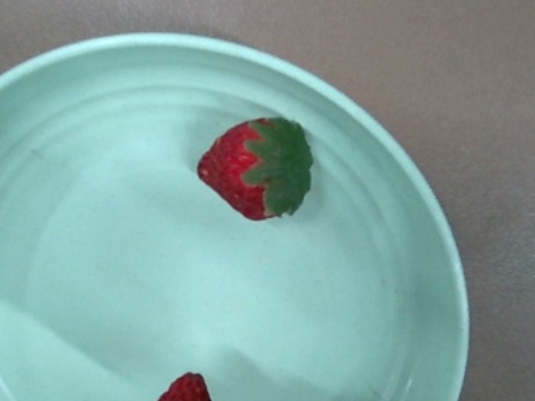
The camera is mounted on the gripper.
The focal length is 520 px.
Input: Do you think the strawberry located at (257, 164) is too wide for the gripper fingers if they open to 0.06m?
a: No
b: Yes
Output: a
Input: quick one: does the strawberry located at (257, 164) move right or left to get to the round pale mint-green glossy plate located at (69, 272)?
a: left
b: right
Output: a
Input: As the frame is displayed, does the strawberry located at (257, 164) sit down or up from the round pale mint-green glossy plate located at (69, 272)?
a: up
b: down
Output: a
